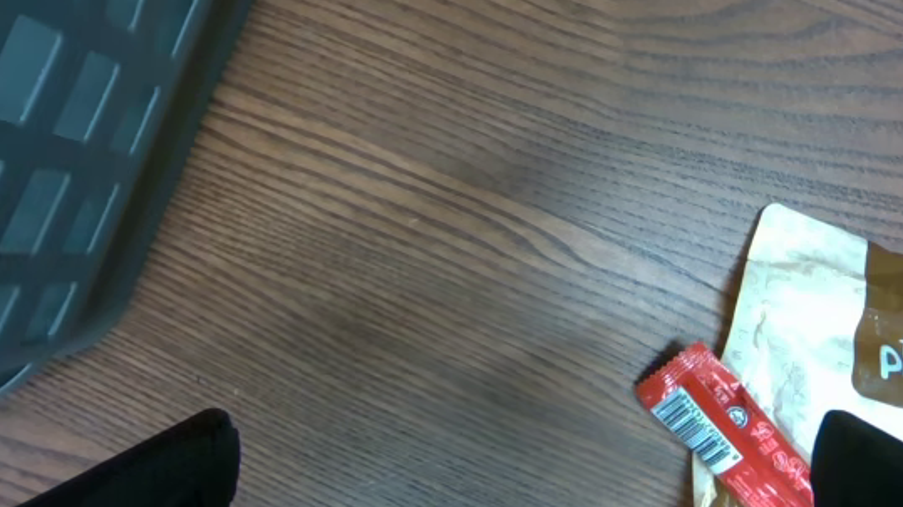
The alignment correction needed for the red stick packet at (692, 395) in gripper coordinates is 7 cm to the right and 7 cm down.
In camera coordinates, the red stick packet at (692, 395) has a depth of 21 cm.
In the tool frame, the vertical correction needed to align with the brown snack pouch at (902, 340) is 5 cm down.
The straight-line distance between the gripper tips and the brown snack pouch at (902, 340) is 18 cm.
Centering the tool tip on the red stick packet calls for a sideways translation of 7 cm to the right.
